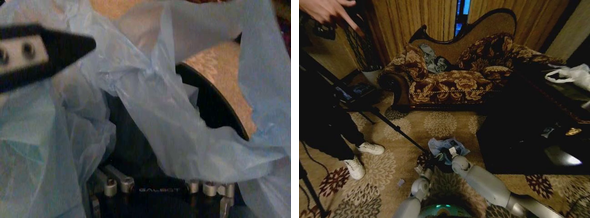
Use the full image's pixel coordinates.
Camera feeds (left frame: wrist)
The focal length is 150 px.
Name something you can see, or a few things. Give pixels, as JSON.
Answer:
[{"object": "blue film", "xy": [150, 100]}]

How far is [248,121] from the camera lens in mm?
516
